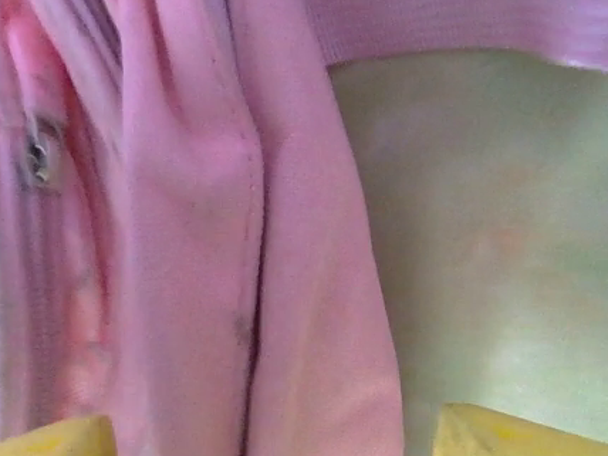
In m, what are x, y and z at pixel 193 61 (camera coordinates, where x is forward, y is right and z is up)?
(0.116, -0.024, 0.035)

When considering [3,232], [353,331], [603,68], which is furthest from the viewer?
[3,232]

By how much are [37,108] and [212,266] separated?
7.1cm

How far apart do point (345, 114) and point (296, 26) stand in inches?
1.05

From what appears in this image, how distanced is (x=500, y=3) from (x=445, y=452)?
0.08 m

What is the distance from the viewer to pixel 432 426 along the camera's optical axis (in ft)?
0.43

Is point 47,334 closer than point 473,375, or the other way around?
point 473,375

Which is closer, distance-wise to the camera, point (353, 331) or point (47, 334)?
point (353, 331)

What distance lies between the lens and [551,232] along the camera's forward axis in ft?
0.36

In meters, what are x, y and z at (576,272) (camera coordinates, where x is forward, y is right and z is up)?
(0.108, 0.051, -0.008)

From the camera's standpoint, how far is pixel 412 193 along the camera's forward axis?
0.420 ft

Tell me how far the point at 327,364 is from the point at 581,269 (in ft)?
0.17

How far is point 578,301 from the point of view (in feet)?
0.35

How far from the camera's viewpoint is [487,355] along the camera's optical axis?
0.12 m

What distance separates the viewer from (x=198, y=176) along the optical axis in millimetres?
114

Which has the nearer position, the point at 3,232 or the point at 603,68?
the point at 603,68

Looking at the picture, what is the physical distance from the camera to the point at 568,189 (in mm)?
107

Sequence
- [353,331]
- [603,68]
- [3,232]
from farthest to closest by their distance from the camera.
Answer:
[3,232] → [353,331] → [603,68]

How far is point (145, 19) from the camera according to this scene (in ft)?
0.39

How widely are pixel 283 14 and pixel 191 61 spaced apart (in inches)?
0.88

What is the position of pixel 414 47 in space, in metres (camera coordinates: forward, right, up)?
(0.124, 0.024, 0.040)

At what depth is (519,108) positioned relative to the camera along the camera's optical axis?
0.364ft

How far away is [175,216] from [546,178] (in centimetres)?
7.4
